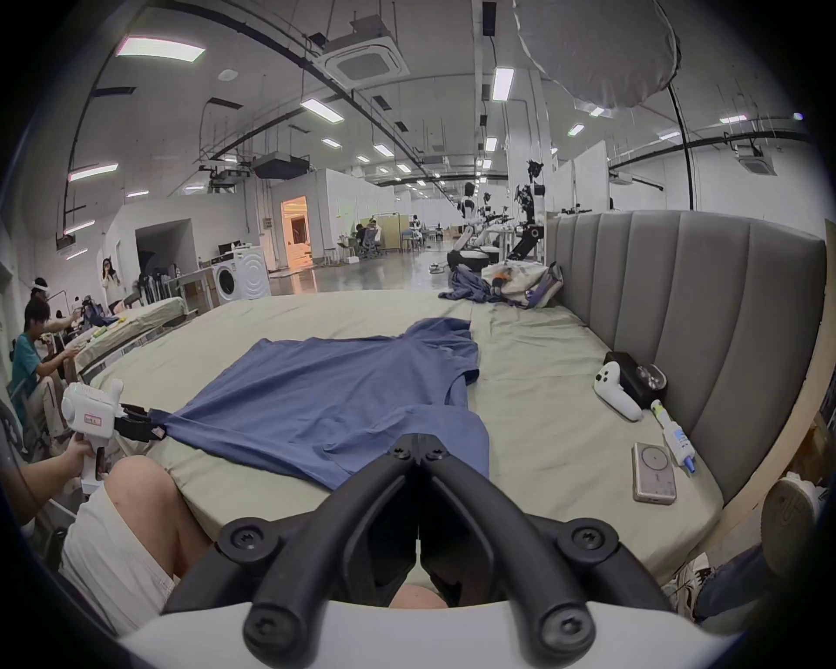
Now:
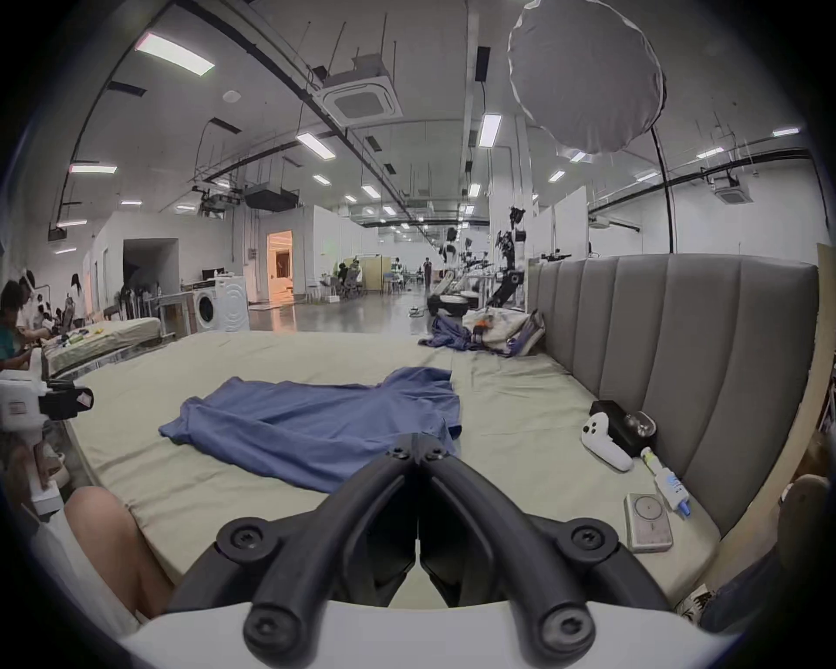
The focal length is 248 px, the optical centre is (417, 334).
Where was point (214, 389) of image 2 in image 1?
[242, 353]
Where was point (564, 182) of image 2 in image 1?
[584, 136]
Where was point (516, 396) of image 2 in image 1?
[533, 345]
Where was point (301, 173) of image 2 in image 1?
[309, 138]
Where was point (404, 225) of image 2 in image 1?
[420, 182]
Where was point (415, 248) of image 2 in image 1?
[432, 205]
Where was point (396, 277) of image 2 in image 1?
[414, 235]
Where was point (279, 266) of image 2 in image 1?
[295, 232]
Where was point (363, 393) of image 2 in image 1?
[386, 344]
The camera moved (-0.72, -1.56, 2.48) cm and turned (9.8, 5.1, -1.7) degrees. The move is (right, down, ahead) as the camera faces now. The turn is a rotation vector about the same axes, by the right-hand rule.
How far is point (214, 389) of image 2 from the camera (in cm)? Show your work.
Match in image 1: (242, 353)
Lens distortion: too large to triangulate
Depth by eye ~ 53.9 cm
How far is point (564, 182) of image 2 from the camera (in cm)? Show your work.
Match in image 1: (584, 136)
Lens distortion: too large to triangulate
Depth by eye ~ 579.3 cm
